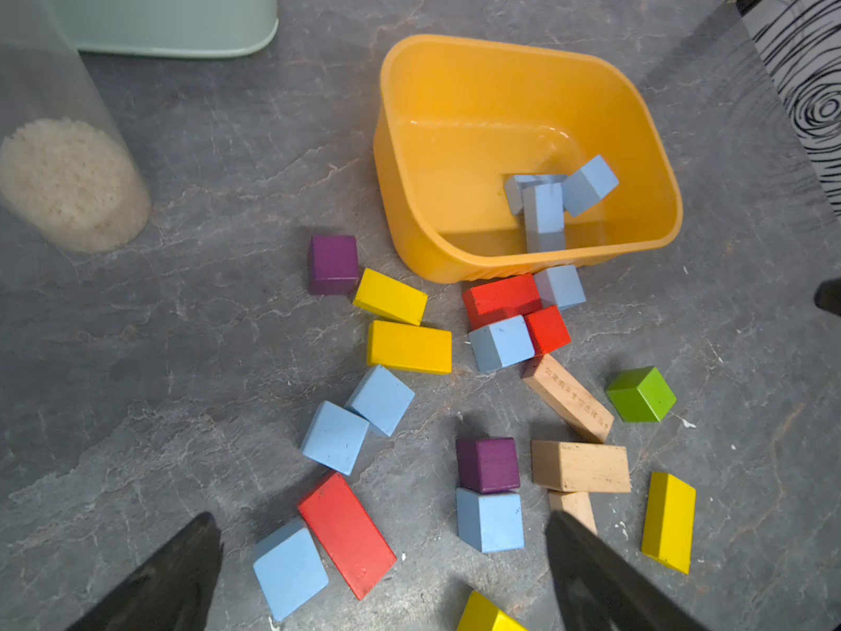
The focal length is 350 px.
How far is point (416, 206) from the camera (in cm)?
21.0
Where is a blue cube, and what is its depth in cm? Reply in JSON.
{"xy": [337, 430], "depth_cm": 20.1}
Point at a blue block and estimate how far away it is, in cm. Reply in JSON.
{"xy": [491, 529], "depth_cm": 21.3}
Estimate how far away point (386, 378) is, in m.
0.216
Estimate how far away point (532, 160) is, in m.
0.335
